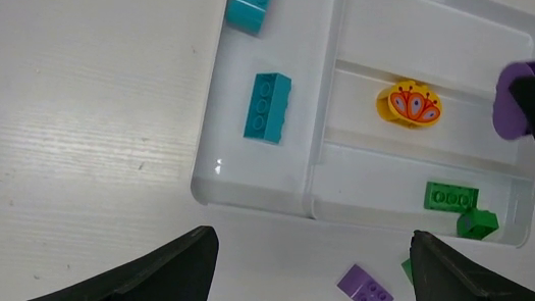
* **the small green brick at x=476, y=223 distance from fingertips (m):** 0.34
